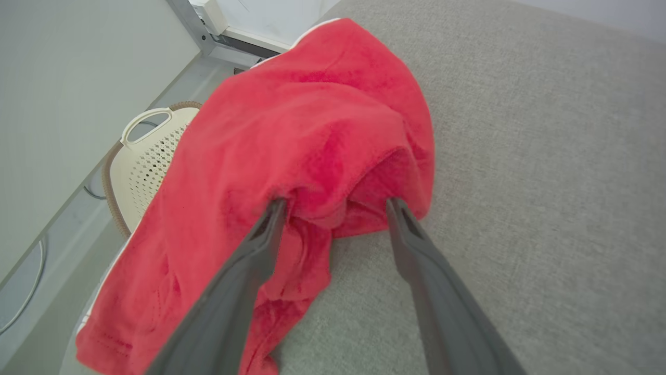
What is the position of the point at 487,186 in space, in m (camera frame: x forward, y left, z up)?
(0.135, -0.084, 0.006)

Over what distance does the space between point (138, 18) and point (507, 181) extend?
0.782 meters

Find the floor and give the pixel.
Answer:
[73,224]

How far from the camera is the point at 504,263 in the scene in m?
0.119

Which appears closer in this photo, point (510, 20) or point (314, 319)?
point (314, 319)

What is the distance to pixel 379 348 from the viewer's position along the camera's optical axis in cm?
11.5

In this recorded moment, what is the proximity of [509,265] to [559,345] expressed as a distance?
38 millimetres

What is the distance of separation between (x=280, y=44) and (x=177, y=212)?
1.983 feet

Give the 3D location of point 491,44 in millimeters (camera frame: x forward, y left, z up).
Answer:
(183, -119, 116)

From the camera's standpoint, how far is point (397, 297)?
0.399 feet

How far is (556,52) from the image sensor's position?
17.2 cm

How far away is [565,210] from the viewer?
12.5cm

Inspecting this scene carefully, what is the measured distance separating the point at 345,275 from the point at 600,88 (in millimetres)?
204

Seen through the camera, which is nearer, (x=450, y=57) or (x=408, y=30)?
(x=450, y=57)

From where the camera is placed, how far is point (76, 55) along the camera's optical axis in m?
0.475

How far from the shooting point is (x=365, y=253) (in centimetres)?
13.2

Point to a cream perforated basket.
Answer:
[145,157]

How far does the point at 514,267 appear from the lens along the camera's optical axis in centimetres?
11.8
